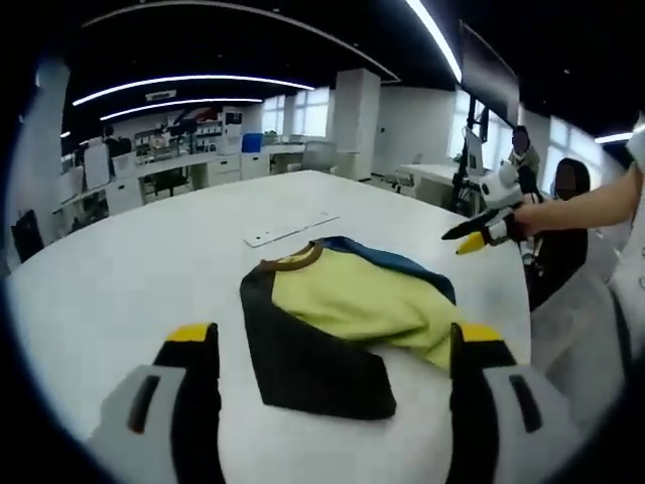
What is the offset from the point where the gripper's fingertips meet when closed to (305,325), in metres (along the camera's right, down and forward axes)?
(-0.027, 0.047, 0.099)

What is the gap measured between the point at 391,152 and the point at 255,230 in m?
5.265

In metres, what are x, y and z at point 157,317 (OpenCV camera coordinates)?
(-0.271, 0.123, 0.230)

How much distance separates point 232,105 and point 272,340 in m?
7.768

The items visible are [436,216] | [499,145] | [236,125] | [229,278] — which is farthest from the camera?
[499,145]

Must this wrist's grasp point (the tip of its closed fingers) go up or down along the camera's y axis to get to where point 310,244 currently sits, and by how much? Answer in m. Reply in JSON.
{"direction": "up", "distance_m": 0.036}

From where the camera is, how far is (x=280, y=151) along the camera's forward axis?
267.8 cm

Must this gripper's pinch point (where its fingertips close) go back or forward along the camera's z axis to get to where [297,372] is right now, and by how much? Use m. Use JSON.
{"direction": "forward", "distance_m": 0.066}

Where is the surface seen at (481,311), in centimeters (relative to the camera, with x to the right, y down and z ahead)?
(27.5, 13.5, 30.4)

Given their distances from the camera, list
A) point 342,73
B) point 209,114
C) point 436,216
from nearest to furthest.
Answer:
point 436,216, point 342,73, point 209,114

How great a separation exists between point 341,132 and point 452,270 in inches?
186.39

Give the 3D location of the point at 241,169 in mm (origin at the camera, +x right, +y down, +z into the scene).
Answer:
(-1046, -785, 2215)

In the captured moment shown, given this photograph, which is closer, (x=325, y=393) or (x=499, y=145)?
(x=325, y=393)

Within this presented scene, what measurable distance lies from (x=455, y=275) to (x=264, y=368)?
405 millimetres

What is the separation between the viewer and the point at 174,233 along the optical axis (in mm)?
462

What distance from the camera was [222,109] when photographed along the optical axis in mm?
5327

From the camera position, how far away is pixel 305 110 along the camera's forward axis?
561.4cm

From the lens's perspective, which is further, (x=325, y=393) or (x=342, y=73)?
(x=342, y=73)

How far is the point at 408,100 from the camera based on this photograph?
169.70 inches

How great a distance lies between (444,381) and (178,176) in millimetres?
3397

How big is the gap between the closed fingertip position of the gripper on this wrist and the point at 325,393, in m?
0.118

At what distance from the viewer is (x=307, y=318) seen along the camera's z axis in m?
0.272

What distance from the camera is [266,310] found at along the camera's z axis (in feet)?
0.819

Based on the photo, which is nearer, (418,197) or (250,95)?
(418,197)

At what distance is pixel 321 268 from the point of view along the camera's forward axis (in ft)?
1.270

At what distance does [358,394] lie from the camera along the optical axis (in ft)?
0.556

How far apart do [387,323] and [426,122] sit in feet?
17.778
